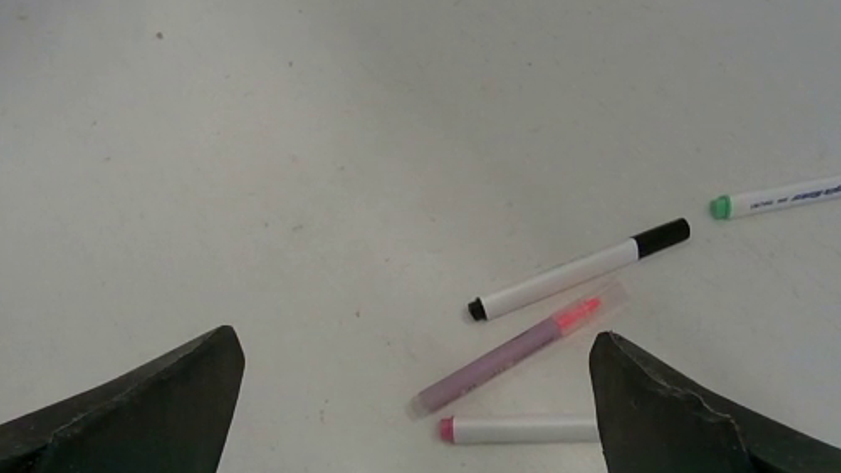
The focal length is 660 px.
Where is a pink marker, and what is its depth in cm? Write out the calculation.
Position in the image: (581, 311)
Edges: (410, 412), (622, 288)
Size in the image = √((622 - 410)² + (412 - 288)²) = 246 px
Actual size ≈ 12.5 cm
Depth = focal length · actual size / size in the image = 660 · 12.5 / 246 = 33.5 cm
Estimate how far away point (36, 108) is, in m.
0.445
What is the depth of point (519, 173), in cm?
37.7
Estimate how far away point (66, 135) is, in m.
0.431
